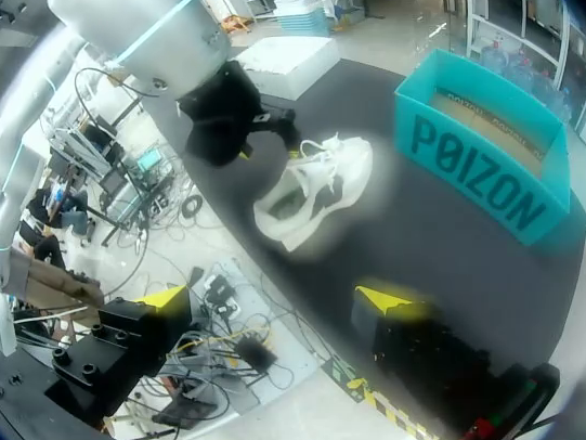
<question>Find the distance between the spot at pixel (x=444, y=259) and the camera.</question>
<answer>about 0.351 meters</answer>
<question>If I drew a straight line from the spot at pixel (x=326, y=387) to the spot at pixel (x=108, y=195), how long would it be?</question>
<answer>about 2.219 meters</answer>
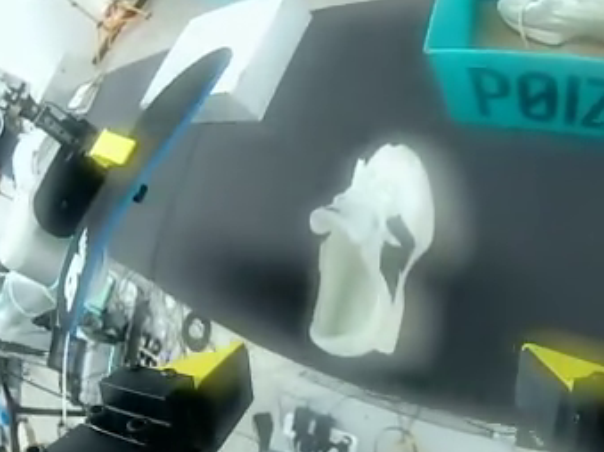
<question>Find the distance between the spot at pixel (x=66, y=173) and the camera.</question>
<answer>about 0.313 meters</answer>
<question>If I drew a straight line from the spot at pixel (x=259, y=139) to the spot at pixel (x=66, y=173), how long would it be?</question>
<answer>about 0.448 meters</answer>
